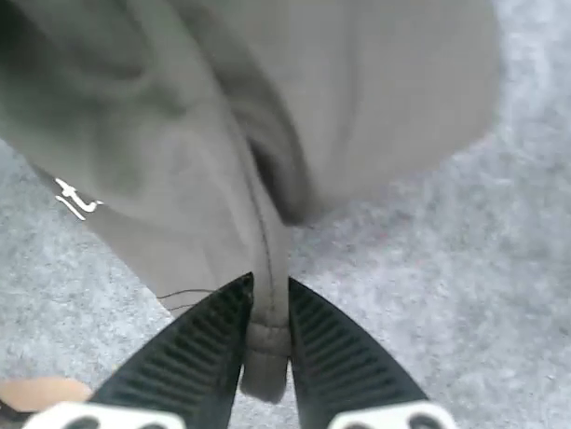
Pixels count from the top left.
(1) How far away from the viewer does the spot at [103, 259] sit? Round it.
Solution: 20 centimetres
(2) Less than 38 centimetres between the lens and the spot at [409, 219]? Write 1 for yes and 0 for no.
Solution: 1
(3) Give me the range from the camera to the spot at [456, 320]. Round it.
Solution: 21 centimetres
